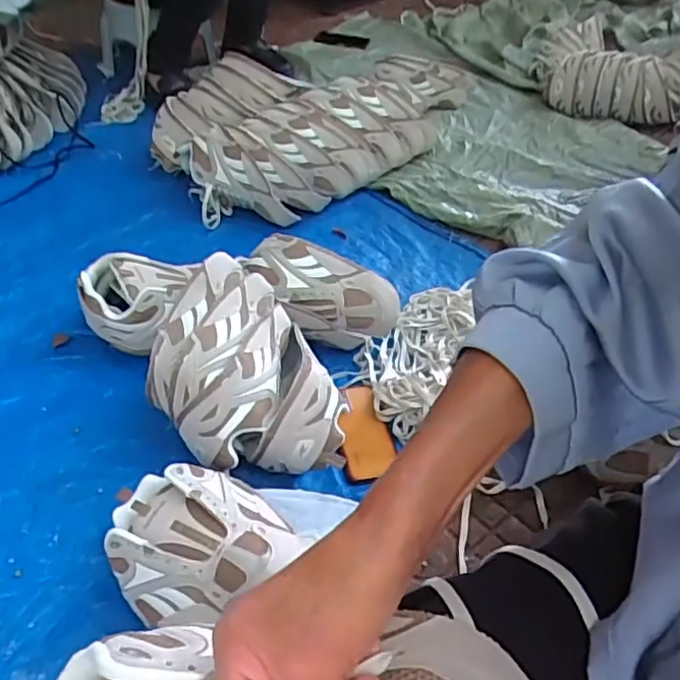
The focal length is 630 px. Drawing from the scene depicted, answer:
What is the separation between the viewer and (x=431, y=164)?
142.5 centimetres

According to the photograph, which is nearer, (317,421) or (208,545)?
(208,545)

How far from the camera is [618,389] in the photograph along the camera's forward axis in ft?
1.278

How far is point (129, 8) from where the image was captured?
1.509 metres

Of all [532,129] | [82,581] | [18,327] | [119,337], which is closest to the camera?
[82,581]

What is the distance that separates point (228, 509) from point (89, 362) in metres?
0.448

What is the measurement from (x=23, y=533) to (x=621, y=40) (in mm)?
2253

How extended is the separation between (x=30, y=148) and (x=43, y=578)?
1017 millimetres

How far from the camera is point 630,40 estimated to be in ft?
7.023

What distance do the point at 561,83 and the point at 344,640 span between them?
1.738m

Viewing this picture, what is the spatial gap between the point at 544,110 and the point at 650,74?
0.979 feet

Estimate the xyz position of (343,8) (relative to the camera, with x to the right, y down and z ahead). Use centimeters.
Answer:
(1.2, -108.6, 207.4)

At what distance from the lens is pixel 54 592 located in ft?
2.301

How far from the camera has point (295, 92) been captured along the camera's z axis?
1.348 metres

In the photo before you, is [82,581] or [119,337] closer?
[82,581]

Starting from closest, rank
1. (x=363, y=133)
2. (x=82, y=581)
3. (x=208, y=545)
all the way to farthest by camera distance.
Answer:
(x=208, y=545) < (x=82, y=581) < (x=363, y=133)

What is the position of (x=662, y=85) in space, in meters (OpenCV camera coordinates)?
(0.839, -0.664, 1.648)

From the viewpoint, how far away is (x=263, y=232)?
1242mm

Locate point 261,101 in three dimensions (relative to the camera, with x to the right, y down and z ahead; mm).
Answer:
(-163, -493, 1307)

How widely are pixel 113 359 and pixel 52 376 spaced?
0.090 metres

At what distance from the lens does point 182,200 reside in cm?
128.7

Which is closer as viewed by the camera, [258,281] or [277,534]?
[277,534]

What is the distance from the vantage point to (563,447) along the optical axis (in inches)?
14.52
